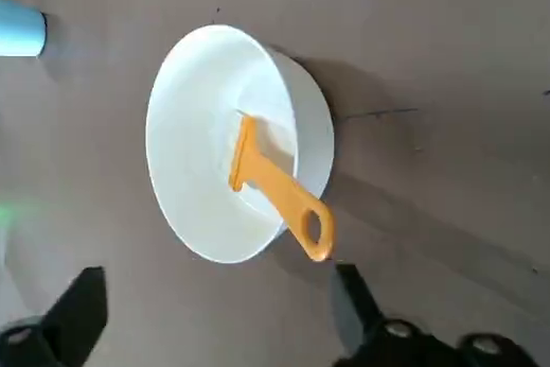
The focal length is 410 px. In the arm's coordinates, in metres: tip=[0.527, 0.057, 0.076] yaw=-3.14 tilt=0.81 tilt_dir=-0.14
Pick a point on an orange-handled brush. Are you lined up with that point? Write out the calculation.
Orange-handled brush: pixel (273, 185)
Where the gripper would land if lowered straight down: (337, 231)
Offset right in the image ≈ -0.002 m
Offset up in the image ≈ 0.029 m
Image right, in the arm's axes = (cos(yaw), sin(yaw)) = (cos(-3.14), sin(-3.14)) = (-1.000, -0.002)
Image up, in the arm's axes = (-sin(yaw), cos(yaw)) = (0.002, -1.000)
Move = offset right · image right + offset up · image up = -0.002 · (-1.000, -0.002) + 0.029 · (0.002, -1.000) = (0.002, -0.029) m
New position = tip + move = (0.527, 0.057) + (0.002, -0.029) = (0.529, 0.028) m
Length of the move = √(0.002² + (-0.029)²) = 0.029 m
Lined up (within 0.02 m)? 0.029 ≥ 0.02, so no
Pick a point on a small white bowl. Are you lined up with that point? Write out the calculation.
Small white bowl: pixel (193, 124)
Where the gripper would land if lowered straight down: (337, 231)
Offset right in the image ≈ -0.088 m
Offset up in the image ≈ 0.054 m
Image right, in the arm's axes = (cos(yaw), sin(yaw)) = (cos(-3.14), sin(-3.14)) = (-1.000, -0.002)
Image up, in the arm's axes = (-sin(yaw), cos(yaw)) = (0.002, -1.000)
Move = offset right · image right + offset up · image up = -0.088 · (-1.000, -0.002) + 0.054 · (0.002, -1.000) = (0.088, -0.054) m
New position = tip + move = (0.527, 0.057) + (0.088, -0.054) = (0.615, 0.003) m
Length of the move = √(0.088² + (-0.054)²) = 0.103 m
Lined up (within 0.02 m)? 0.103 ≥ 0.02, so no
